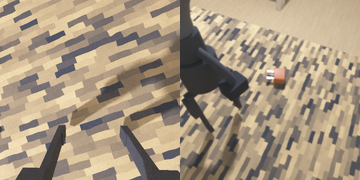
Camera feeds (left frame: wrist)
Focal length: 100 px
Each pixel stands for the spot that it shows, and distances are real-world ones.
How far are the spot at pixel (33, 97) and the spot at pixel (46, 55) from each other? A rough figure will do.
Roughly 7 cm

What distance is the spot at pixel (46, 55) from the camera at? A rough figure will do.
Roughly 15 cm

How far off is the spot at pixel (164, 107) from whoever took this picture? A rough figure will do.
Roughly 14 cm

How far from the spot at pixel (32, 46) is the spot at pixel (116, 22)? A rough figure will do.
Roughly 13 cm

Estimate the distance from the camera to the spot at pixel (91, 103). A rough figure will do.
Roughly 14 cm

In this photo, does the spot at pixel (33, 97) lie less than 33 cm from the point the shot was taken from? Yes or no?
Yes

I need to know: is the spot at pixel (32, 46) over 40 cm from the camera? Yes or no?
No

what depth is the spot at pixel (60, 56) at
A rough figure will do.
Roughly 15 cm

